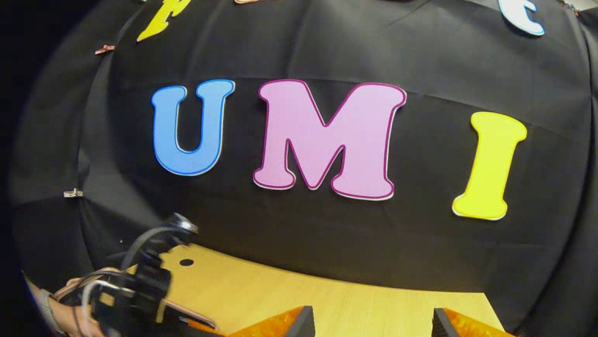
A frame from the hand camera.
Please report the distance between the lens and the point at (457, 34). Answer in cm. Around 48.5 cm
The point at (464, 307) is how far from the camera? Answer in cm. Around 47.3 cm
Please report the distance between the lens and the point at (250, 319). Answer in cm. Around 51.1 cm
Compute the depth of the point at (406, 124) in camera coordinates. Answer in cm. Around 55.2 cm
What's the range from the camera to the point at (324, 69)? Answer in cm. Around 60.9 cm
From where this photo was taken, how far away is the point at (513, 131)? Answer in cm. Around 45.2 cm
Tell me the distance from the viewpoint to the point at (404, 62). Answer in cm. Around 54.1 cm
